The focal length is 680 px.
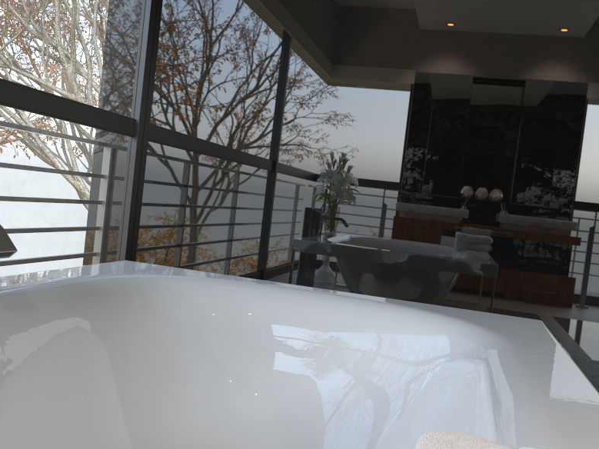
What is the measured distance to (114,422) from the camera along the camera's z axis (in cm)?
165

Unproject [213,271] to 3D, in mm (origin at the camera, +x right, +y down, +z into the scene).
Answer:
(-436, 239, 3441)

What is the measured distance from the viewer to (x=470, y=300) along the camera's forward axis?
3153mm

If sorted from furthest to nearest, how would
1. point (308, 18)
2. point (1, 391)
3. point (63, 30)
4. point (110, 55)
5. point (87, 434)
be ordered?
1. point (63, 30)
2. point (110, 55)
3. point (308, 18)
4. point (87, 434)
5. point (1, 391)

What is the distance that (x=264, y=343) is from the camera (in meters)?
1.94

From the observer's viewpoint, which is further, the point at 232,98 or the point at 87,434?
the point at 232,98

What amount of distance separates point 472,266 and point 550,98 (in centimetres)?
83

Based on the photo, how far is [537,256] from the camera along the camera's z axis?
309 cm

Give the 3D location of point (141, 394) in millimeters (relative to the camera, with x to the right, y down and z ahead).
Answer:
(-411, 441, 1760)

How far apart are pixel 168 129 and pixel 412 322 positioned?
6.75 feet

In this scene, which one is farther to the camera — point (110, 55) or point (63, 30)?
point (63, 30)

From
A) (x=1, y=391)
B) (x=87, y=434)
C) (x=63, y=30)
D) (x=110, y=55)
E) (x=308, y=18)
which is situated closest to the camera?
(x=1, y=391)

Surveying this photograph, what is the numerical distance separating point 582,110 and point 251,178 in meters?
1.56

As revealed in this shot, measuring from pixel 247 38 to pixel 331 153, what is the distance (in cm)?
72

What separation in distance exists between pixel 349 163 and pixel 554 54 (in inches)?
40.6

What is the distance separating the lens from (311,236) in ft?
10.9

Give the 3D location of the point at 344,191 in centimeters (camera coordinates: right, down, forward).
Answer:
(22, -16, 328)

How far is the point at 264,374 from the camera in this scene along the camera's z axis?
1918 millimetres

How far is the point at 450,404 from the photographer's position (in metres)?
1.53

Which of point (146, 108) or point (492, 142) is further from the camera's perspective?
point (146, 108)

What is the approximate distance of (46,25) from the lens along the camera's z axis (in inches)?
552

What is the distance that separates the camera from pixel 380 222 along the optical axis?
3245 mm

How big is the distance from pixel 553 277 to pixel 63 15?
16.9 meters
